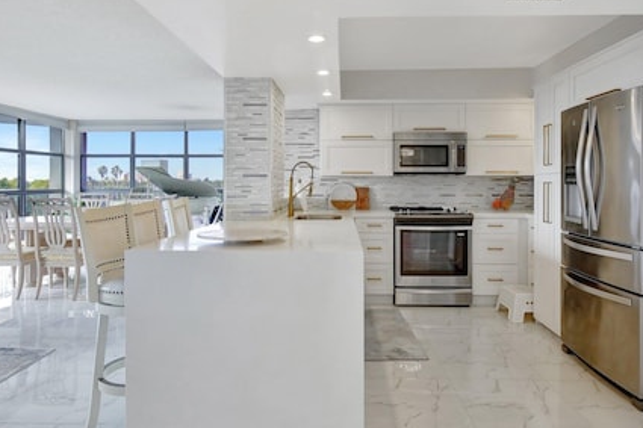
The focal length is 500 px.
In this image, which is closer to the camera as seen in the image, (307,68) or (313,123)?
(307,68)

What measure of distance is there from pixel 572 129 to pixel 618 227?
2.60 feet

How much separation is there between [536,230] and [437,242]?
102 centimetres

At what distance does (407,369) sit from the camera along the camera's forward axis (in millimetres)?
3240

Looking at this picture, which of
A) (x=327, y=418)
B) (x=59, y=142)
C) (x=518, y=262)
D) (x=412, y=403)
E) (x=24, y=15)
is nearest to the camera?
(x=327, y=418)

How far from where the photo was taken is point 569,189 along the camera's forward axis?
132 inches

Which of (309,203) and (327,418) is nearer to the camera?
(327,418)

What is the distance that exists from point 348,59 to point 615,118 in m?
2.44

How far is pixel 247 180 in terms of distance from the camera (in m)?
3.90

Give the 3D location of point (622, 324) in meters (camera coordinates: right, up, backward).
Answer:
(1.70, -0.62, -2.82)

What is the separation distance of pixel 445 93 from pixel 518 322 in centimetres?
231

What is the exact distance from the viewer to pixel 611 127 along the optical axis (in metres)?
2.85

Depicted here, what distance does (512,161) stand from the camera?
16.8 ft

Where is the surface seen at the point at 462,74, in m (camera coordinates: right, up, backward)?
(1.42, 1.40, -4.99)

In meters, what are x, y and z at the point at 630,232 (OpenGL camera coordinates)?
(1.70, -0.10, -2.74)

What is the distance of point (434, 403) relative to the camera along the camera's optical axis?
2.75 meters

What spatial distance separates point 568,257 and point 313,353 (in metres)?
2.19

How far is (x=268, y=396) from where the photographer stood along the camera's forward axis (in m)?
2.12

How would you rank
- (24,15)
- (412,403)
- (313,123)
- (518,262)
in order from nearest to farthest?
(412,403) < (24,15) < (518,262) < (313,123)

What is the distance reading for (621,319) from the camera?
9.30 ft

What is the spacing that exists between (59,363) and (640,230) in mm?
3631

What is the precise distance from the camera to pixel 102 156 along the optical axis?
8.76m
